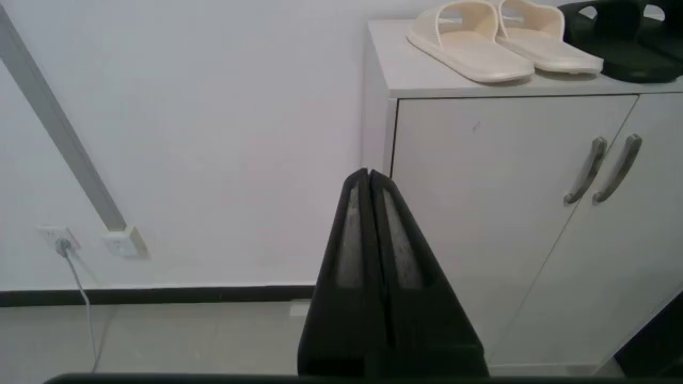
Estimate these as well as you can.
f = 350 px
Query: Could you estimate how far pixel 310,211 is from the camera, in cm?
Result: 69.6 cm
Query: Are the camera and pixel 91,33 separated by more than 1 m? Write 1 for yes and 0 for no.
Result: 0
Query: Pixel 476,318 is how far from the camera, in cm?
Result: 53.6 cm
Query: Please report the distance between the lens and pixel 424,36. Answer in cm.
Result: 35.8 cm
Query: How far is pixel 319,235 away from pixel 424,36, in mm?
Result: 473 mm
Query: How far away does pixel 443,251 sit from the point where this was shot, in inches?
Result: 16.6 in
